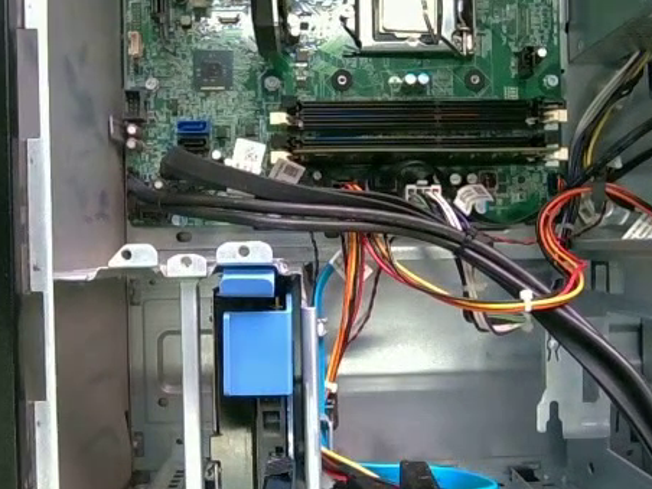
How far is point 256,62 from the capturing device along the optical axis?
12.45 inches

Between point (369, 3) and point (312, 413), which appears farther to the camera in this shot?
point (369, 3)

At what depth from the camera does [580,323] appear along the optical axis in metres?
0.235

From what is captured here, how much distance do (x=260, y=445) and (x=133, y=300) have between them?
0.563 feet

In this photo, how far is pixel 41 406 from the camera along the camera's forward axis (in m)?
0.162

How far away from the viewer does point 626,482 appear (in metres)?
0.268

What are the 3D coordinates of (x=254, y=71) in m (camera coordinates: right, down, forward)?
(-0.040, -0.096, 0.316)

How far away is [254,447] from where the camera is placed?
0.181 m

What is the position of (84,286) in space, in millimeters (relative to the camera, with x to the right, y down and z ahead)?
(-110, 19, 257)

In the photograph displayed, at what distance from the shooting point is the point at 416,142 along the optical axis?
0.304m

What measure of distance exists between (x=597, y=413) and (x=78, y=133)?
277 mm

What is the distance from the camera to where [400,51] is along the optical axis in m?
0.317

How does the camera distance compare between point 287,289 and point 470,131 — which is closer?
point 287,289

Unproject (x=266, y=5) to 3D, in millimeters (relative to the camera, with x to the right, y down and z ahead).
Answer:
(-26, -106, 252)

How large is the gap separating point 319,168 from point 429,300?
4.02 inches

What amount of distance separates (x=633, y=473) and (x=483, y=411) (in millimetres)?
89

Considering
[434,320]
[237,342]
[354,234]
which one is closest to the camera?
[237,342]

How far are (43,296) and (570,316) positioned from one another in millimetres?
199

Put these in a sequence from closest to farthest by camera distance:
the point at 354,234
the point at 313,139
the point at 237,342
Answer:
1. the point at 237,342
2. the point at 354,234
3. the point at 313,139

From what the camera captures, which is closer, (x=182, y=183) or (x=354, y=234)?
(x=354, y=234)

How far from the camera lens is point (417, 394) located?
1.095 ft

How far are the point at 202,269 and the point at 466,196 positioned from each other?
18.0cm

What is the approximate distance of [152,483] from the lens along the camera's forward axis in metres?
0.290
